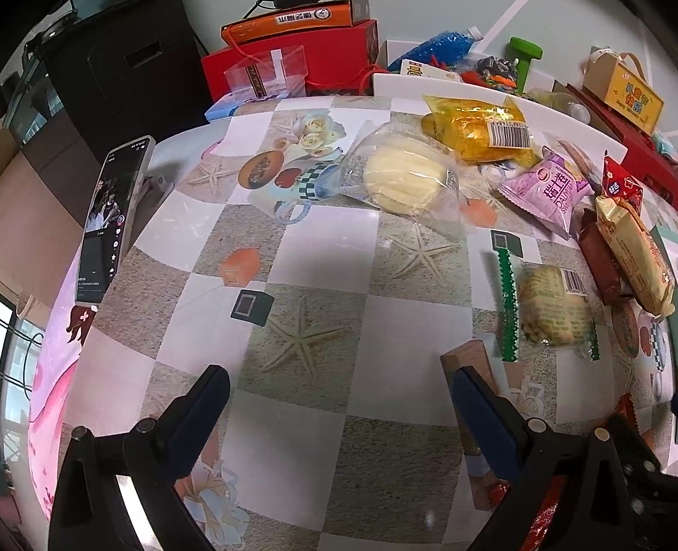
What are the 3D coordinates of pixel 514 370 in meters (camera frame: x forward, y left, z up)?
(0.120, -0.097, -0.050)

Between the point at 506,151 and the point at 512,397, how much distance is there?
18.8 cm

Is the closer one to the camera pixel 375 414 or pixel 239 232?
pixel 375 414

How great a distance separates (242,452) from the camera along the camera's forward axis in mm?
113

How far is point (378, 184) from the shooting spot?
16.7 cm

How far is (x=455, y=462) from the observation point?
10.0 cm

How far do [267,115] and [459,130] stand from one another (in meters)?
0.196

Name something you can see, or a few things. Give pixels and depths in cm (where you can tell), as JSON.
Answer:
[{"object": "green-edged cake pack", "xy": [548, 310], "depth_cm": 11.3}, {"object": "phone", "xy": [111, 218], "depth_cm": 17.3}, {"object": "orange box", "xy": [292, 20]}]

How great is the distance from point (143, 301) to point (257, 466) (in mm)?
129

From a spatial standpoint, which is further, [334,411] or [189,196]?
[189,196]

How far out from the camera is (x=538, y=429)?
0.189 feet

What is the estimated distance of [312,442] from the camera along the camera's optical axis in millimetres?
114

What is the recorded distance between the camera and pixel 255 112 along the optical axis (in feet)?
0.839

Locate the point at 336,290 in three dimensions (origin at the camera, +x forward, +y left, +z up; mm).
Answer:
(155, 1, -9)

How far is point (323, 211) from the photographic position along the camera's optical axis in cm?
18.9

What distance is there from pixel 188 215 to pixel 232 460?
7.12 inches

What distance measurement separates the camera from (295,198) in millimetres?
199

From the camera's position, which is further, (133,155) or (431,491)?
(133,155)
